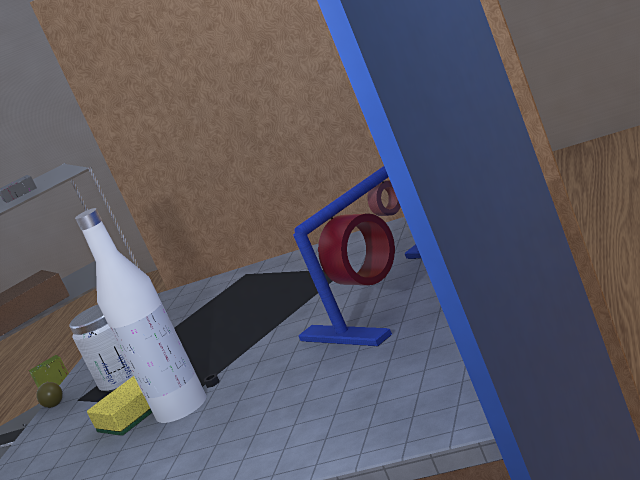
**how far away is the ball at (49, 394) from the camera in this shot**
1.82 metres

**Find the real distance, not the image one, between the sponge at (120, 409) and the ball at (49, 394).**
0.24 metres

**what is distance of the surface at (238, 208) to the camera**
2.30 metres

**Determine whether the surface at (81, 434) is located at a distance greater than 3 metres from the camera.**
No

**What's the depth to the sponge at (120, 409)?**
1.63 metres

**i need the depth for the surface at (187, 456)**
1.49 metres

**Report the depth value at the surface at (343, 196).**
1.63 metres

